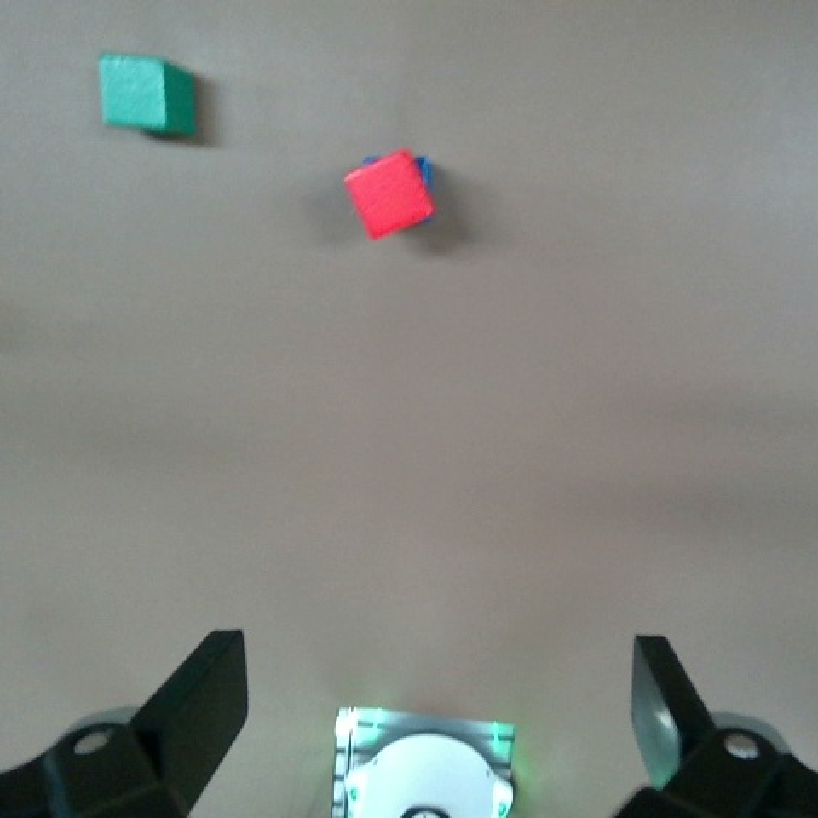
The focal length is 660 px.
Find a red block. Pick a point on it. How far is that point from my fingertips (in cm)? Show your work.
Where the fingertips would meet: pixel (446, 651), depth ≈ 16.4 cm
Red block: pixel (389, 195), depth ≈ 47.5 cm
Forward = object depth − fingertip depth = 47.5 − 16.4 = 31.1 cm
Right of the fingertips ≈ -6.2 cm
Down from the fingertips ≈ -21.6 cm
Total distance = √(forward² + right² + down²) = √(31.1² + (-6.2)² + (-21.6)²) = 38.4 cm
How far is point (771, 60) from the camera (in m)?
0.53
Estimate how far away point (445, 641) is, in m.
0.69
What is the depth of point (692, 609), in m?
0.68
